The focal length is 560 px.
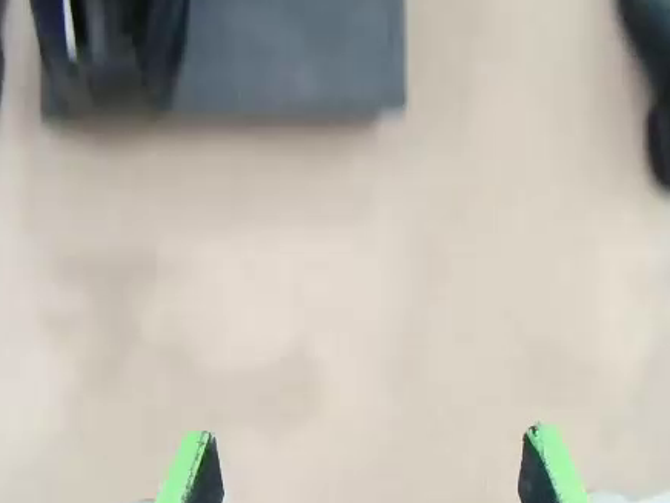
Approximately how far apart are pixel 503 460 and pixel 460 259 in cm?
15.4

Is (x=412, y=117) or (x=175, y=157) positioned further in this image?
(x=412, y=117)

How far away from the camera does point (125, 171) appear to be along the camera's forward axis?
0.340 meters

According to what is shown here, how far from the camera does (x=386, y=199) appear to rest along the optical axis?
1.228 ft

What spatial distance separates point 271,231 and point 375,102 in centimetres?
10.6

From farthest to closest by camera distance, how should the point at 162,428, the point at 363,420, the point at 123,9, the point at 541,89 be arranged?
1. the point at 541,89
2. the point at 363,420
3. the point at 162,428
4. the point at 123,9

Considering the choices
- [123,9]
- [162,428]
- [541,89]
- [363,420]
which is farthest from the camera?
[541,89]

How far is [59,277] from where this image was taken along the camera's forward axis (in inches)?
12.85

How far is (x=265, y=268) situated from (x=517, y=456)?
232 millimetres

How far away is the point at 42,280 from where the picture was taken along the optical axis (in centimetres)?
32.4

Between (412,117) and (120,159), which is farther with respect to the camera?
(412,117)

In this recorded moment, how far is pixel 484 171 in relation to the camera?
391 mm

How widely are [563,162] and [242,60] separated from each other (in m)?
0.257

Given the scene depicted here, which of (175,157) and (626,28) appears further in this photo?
(626,28)

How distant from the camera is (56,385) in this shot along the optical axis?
32.1cm

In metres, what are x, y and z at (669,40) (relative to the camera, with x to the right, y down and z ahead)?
(0.283, -0.186, 0.392)

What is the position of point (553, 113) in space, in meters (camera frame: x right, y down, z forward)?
(0.172, -0.112, 0.409)

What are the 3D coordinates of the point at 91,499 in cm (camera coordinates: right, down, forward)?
(-16.4, 16.1, 31.9)

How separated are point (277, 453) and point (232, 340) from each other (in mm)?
80

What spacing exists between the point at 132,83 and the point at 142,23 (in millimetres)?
31

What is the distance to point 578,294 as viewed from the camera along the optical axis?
40.1 cm

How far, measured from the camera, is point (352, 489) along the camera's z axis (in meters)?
0.356

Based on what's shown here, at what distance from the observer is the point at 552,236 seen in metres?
0.400
